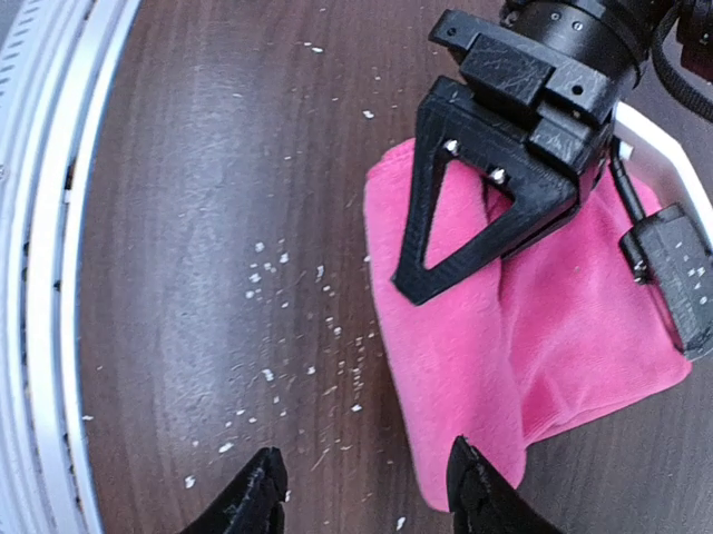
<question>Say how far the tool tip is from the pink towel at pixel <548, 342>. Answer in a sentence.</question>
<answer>The pink towel at pixel <548, 342> is located 0.123 m from the end effector's fingertips.</answer>
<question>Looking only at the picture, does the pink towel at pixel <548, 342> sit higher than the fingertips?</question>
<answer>Yes.</answer>
